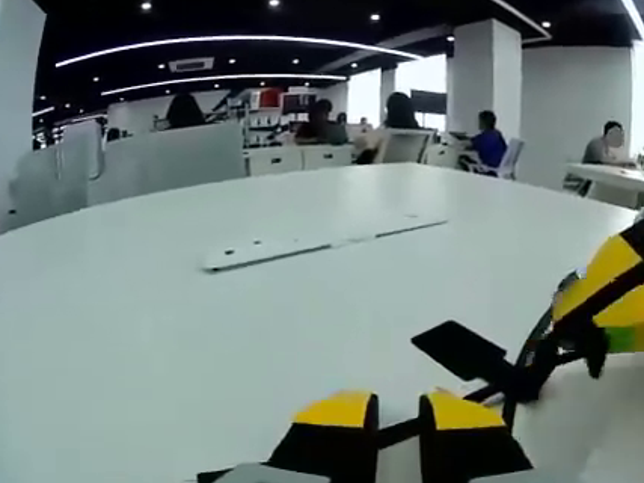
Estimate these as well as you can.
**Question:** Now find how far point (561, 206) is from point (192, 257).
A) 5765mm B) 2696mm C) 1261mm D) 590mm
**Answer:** D) 590mm

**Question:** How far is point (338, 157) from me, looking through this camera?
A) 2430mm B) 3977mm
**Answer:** A) 2430mm

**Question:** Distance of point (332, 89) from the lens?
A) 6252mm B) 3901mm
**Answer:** A) 6252mm

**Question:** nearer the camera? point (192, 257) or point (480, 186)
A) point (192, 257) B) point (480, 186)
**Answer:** A) point (192, 257)

